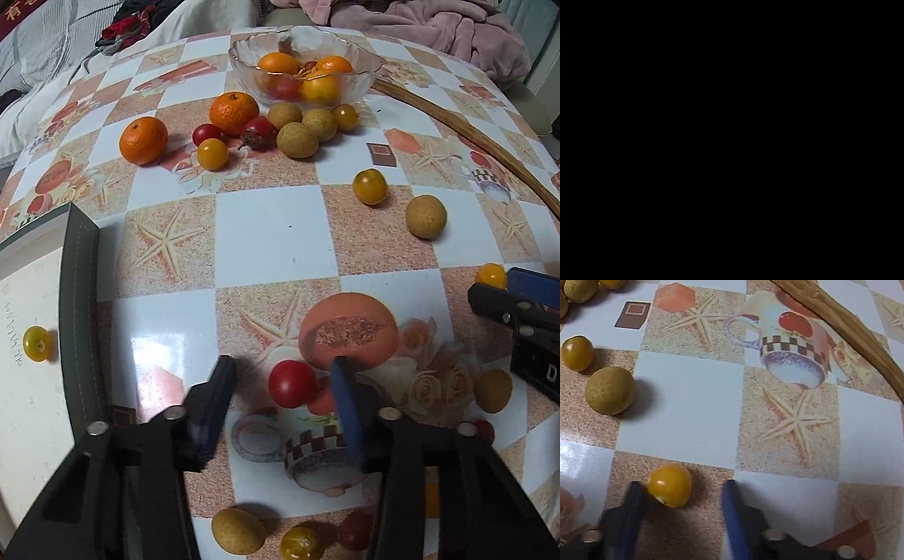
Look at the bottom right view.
Question: between the point at (819,557) and the yellow cherry tomato at (669,484) which is further from camera
Answer in a sentence.
Answer: Of the point at (819,557) and the yellow cherry tomato at (669,484), the more distant from the viewpoint is the yellow cherry tomato at (669,484).

Question: between the point at (841,327) and the point at (697,534) which is further from camera
Answer in a sentence.
Answer: Of the point at (841,327) and the point at (697,534), the more distant from the viewpoint is the point at (841,327).

Question: between the point at (704,288) and the point at (633,406) which is further from camera
Answer in a sentence.
Answer: Of the point at (704,288) and the point at (633,406), the more distant from the viewpoint is the point at (704,288).

Question: If you stretched a string from the yellow cherry tomato at (669,484) straight to the point at (861,449), how long would it be? Answer in a sentence.
Answer: The direct distance between the yellow cherry tomato at (669,484) and the point at (861,449) works out to 123 millimeters.

